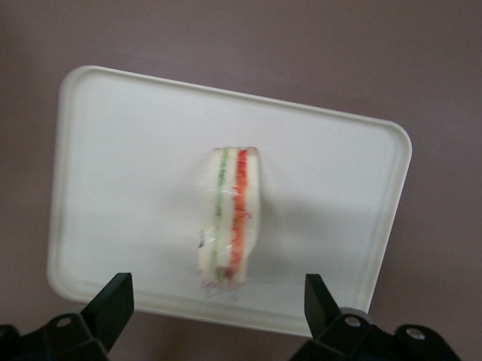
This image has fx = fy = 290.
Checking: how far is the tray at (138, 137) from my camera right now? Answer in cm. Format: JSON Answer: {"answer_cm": 32.1}
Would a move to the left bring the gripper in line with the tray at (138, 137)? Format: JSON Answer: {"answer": true}
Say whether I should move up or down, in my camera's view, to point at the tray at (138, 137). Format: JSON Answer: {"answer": "up"}
